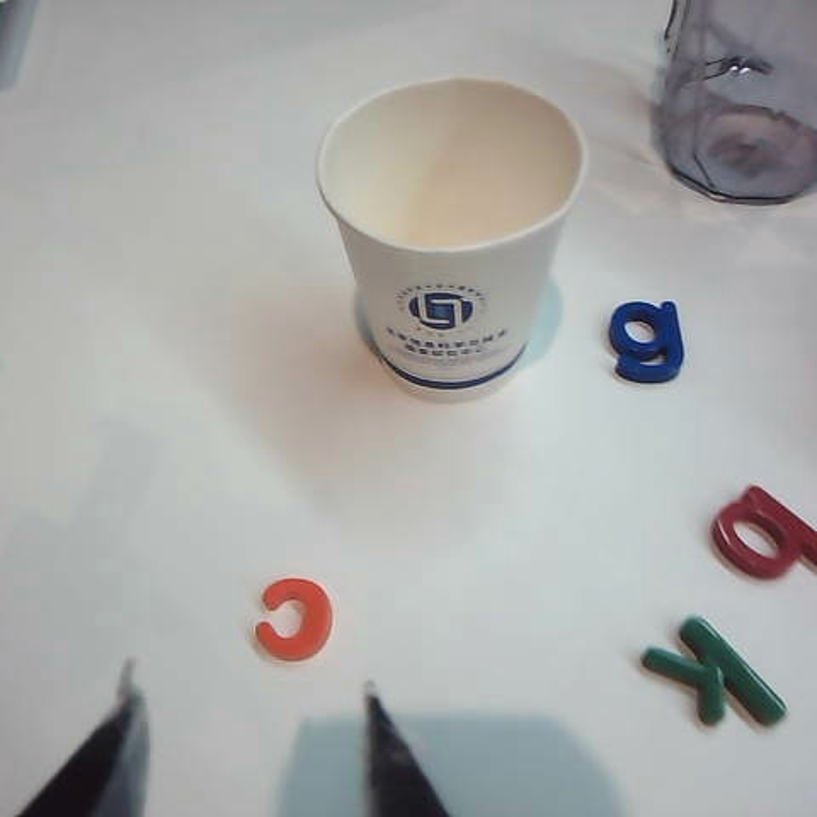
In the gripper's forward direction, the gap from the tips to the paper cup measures 0.197 m.
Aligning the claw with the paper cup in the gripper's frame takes 0.046 m right and 0.012 m up.
